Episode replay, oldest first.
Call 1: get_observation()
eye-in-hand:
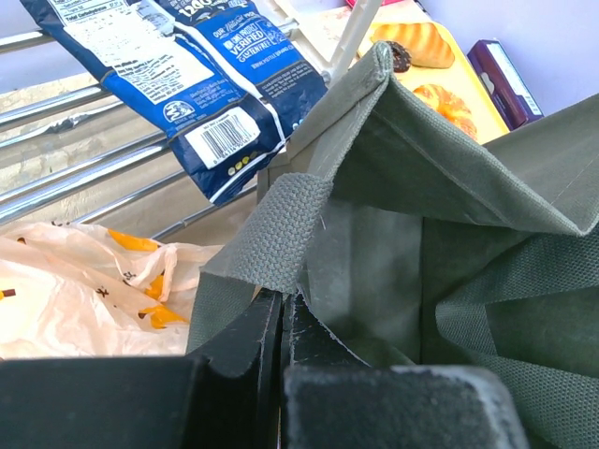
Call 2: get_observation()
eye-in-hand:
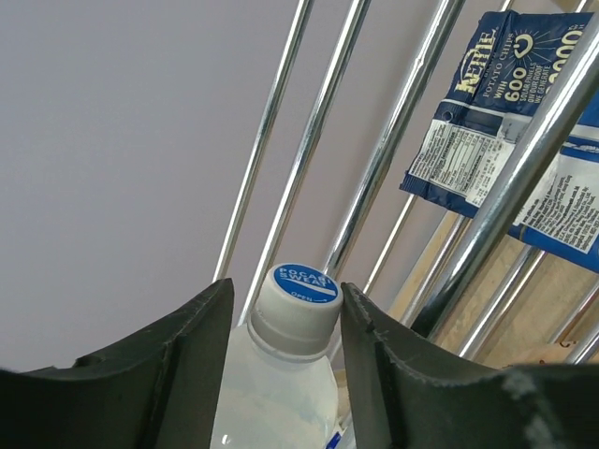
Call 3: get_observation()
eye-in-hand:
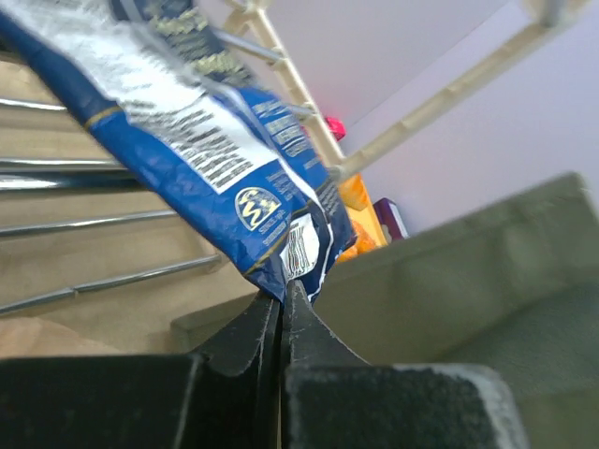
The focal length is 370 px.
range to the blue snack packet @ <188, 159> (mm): 119
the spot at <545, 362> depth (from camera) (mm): 149
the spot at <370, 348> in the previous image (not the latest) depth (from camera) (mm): 82
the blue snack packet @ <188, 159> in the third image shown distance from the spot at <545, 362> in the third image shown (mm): 161
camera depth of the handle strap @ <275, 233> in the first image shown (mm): 113
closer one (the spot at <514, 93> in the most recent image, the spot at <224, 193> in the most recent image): spot at <224, 193> in the most recent image
